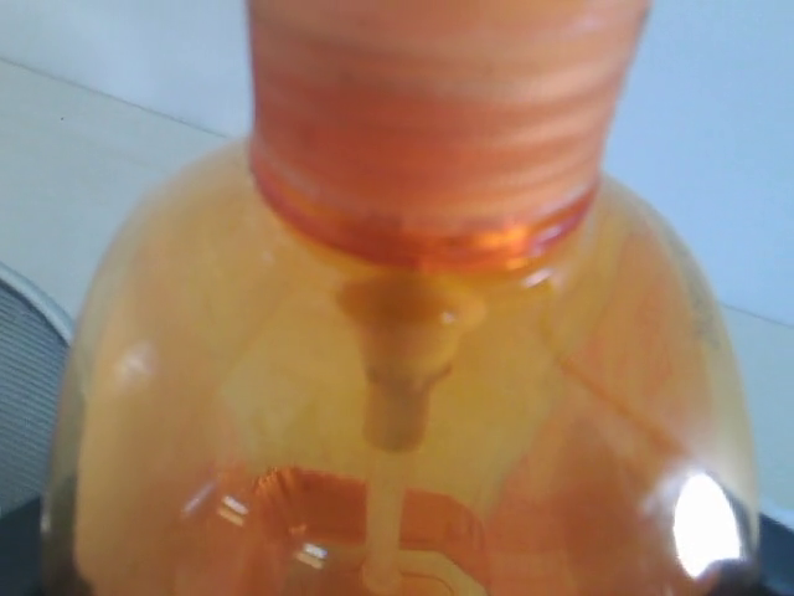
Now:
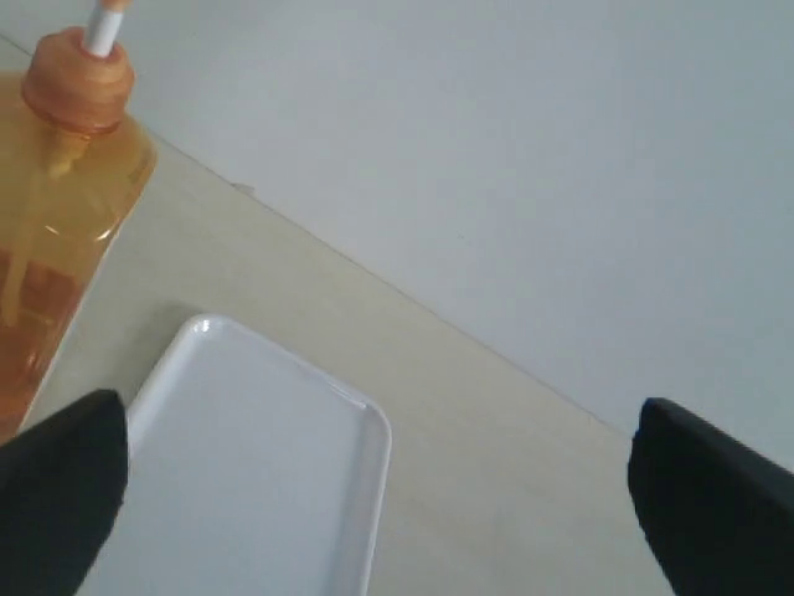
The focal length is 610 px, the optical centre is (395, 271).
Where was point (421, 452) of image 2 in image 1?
out of view
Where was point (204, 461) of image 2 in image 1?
out of view
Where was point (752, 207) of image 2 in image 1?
out of view
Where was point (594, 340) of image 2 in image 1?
out of view
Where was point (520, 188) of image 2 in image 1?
out of view
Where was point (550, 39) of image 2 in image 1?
out of view
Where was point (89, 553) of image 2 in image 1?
on the gripper
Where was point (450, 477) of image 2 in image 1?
out of view
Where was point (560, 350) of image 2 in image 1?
out of view
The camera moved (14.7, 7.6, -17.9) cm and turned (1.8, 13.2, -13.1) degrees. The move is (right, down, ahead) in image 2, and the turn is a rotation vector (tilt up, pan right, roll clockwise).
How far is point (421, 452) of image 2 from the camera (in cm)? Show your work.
Match in image 1: out of view, so can't triangulate
Depth by eye ≈ 54.0 cm
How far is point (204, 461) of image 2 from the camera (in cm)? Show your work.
Match in image 1: out of view, so can't triangulate
Depth by eye ≈ 41.4 cm
